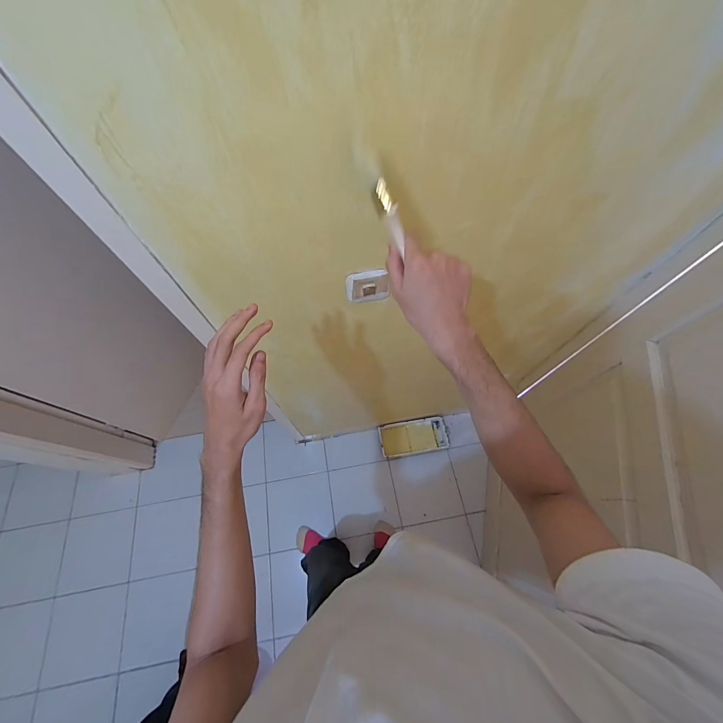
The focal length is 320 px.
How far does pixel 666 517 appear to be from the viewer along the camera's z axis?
0.562 metres

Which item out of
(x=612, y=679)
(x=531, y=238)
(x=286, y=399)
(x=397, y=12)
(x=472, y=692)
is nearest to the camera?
(x=612, y=679)

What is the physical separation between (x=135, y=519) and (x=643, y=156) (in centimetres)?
193.8

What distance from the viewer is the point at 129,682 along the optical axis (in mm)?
1205

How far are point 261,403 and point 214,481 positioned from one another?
106 mm

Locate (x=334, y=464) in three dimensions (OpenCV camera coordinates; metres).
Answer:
(-0.127, 0.475, 1.475)

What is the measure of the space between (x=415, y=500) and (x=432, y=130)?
1.381 m

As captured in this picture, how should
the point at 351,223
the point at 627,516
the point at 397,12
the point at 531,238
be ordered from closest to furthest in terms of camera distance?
the point at 397,12 < the point at 351,223 < the point at 531,238 < the point at 627,516

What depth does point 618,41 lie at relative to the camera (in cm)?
31.3

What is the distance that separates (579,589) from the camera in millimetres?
245

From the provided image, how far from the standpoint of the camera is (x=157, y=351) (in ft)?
4.623

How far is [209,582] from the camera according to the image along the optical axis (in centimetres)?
37.0

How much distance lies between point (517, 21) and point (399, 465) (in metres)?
1.411

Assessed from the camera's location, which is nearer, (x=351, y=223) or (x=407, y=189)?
(x=407, y=189)

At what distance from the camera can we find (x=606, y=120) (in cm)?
38.6

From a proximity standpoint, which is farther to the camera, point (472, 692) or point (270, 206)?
point (270, 206)

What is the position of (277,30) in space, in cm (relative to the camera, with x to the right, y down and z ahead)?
(-7.0, -27.7, 26.7)

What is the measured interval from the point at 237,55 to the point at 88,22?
0.108 m

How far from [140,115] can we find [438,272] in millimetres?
325

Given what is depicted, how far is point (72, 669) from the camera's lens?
1.196 m

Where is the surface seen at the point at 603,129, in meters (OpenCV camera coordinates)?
(0.300, -0.288, 0.397)

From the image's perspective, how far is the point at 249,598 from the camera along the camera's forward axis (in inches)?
15.69

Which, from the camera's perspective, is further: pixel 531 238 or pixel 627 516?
pixel 627 516
